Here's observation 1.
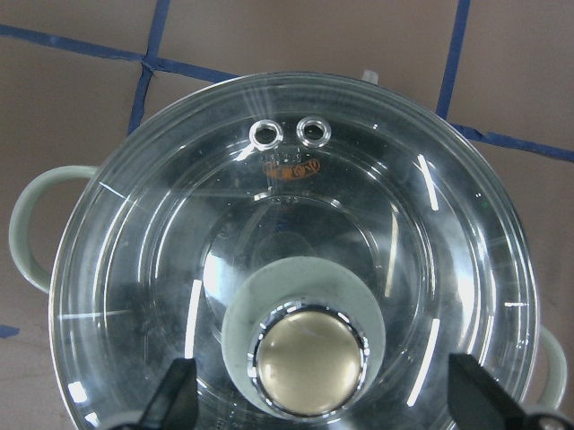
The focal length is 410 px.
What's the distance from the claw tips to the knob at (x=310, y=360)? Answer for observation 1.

approximately 18 mm

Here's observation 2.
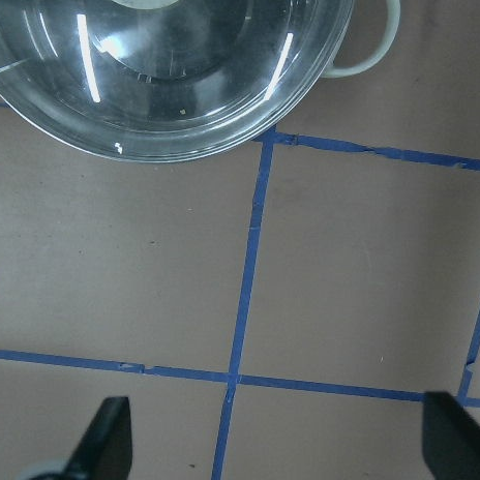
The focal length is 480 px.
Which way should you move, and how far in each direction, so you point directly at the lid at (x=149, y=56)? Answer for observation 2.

left 84 mm, up 177 mm

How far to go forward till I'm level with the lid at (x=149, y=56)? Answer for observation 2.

approximately 240 mm

